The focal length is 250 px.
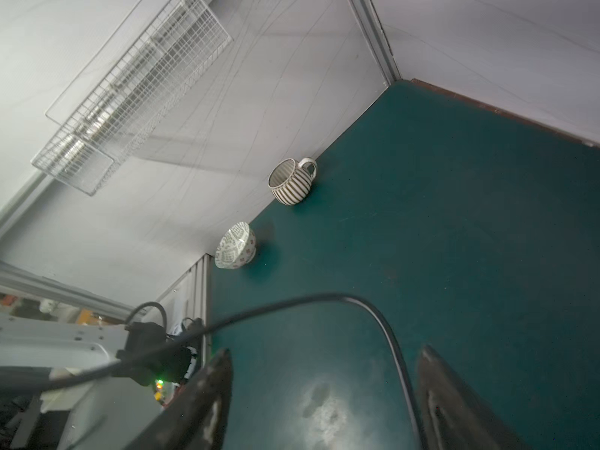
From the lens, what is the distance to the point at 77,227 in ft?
2.262

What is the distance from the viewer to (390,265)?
40.6 centimetres

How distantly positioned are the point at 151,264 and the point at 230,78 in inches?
21.83

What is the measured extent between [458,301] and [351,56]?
591 millimetres

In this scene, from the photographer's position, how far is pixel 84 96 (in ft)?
1.782

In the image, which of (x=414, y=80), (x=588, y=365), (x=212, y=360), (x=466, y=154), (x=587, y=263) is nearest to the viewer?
(x=212, y=360)

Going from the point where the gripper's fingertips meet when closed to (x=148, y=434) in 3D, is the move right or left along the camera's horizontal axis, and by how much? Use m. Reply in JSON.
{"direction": "left", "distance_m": 0.044}

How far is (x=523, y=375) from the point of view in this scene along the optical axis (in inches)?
9.68

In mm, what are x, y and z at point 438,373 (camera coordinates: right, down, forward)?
(44, 44, 78)

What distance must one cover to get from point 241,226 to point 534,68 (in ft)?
2.100

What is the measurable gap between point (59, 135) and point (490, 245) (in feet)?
2.666

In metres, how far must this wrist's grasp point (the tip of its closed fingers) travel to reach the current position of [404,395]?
0.284

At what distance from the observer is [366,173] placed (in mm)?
556

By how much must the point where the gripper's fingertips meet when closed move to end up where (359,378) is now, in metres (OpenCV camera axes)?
(0.076, 0.151, 0.254)

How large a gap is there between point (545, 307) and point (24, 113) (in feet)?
2.959

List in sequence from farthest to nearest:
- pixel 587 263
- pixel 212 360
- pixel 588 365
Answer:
pixel 587 263 → pixel 588 365 → pixel 212 360

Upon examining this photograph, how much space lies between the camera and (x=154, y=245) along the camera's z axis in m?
0.775

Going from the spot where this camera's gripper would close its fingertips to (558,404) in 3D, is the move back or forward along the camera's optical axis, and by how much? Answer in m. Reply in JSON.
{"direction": "forward", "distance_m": 0.126}

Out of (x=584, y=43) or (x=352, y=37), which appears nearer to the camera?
(x=584, y=43)

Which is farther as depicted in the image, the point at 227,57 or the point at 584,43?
the point at 227,57

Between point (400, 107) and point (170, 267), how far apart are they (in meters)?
0.792

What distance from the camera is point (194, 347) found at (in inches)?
24.08

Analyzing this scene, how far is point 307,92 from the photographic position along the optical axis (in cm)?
65.0

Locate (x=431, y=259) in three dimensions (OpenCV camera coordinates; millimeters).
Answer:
(199, 48, 367)

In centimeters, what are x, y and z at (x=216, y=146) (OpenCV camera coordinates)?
(-21.0, -19.1, 66.7)

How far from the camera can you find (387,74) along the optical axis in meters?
0.663

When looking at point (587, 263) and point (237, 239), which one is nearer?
point (587, 263)
